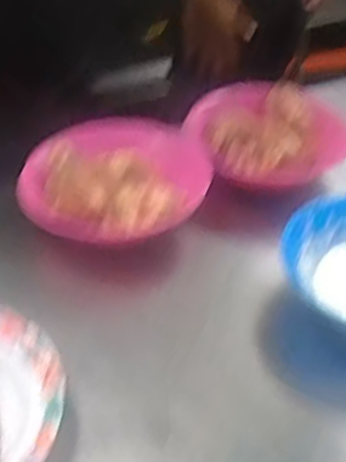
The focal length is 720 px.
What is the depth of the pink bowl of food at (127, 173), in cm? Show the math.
Edge pixels: (16, 184), (210, 183)
Actual size ≈ 23.5 cm
Apparent size = √((210 - 16)² + (184 - 183)²) = 194 px
Depth = focal length · actual size / apparent size = 720 · 23.5 / 194 = 87.2 cm
